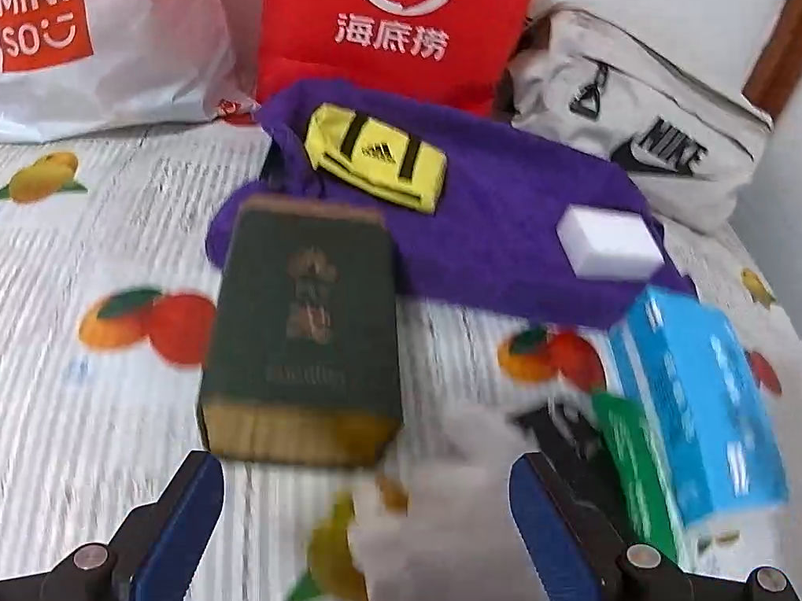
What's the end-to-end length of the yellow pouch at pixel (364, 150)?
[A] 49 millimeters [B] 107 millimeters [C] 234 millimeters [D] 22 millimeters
B
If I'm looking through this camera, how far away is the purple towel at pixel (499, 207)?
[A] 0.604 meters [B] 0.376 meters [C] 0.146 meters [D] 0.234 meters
B
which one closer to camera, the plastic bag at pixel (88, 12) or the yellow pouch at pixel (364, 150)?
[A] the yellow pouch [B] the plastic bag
B
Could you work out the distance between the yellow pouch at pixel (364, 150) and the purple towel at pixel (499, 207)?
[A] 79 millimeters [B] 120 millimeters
B
